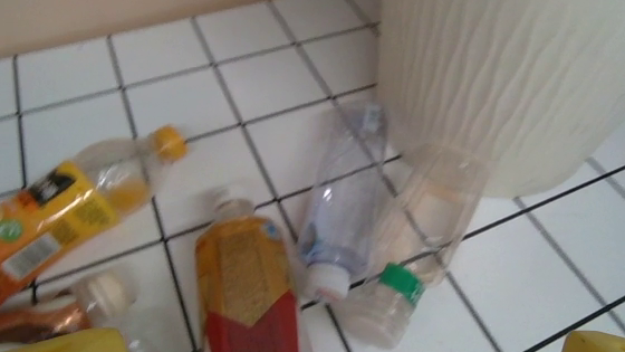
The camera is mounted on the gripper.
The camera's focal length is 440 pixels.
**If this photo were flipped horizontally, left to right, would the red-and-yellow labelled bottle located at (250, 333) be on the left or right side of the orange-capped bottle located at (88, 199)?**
left

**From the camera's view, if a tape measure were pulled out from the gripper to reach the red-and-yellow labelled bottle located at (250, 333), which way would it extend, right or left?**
left

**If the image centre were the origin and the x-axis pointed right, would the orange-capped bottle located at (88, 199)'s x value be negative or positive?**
negative

